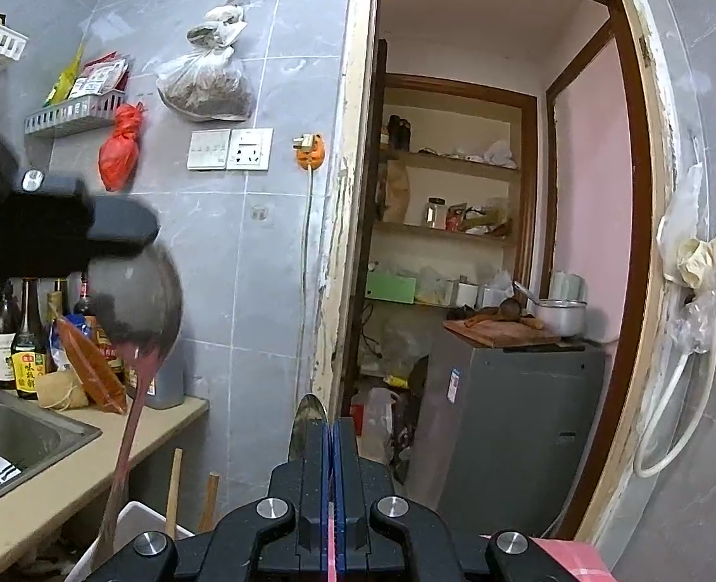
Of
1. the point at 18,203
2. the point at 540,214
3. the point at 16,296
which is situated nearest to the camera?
the point at 18,203

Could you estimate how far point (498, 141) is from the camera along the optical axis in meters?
1.894

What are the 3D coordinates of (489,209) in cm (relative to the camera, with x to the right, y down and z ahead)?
(70.0, -44.0, 196.0)

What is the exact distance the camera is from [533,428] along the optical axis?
3.429ft

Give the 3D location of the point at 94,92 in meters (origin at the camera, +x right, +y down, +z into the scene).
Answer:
(-0.529, -0.437, 0.599)

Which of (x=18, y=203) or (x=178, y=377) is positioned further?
(x=178, y=377)

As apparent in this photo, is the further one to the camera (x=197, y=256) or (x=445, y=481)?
(x=445, y=481)

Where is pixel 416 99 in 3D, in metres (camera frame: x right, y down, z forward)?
(0.339, -1.053, 1.946)

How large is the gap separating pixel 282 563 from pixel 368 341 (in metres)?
1.931

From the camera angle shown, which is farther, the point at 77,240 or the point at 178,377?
the point at 178,377

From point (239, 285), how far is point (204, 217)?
15.3 cm

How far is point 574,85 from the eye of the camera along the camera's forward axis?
4.474 feet

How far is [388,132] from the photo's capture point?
193.0cm

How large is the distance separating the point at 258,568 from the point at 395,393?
172.1 cm

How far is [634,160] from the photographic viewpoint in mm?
747

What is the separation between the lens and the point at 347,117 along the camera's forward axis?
68.4cm

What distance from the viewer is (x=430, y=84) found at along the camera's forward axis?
6.040 feet

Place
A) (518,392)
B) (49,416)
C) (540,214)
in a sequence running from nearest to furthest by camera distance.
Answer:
(49,416) → (518,392) → (540,214)

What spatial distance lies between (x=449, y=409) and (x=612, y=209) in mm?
896

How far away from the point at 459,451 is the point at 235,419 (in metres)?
0.675

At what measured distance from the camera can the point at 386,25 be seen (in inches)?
68.61

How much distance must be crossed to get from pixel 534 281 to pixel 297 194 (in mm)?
1483

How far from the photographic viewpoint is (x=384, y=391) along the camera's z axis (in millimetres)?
1709
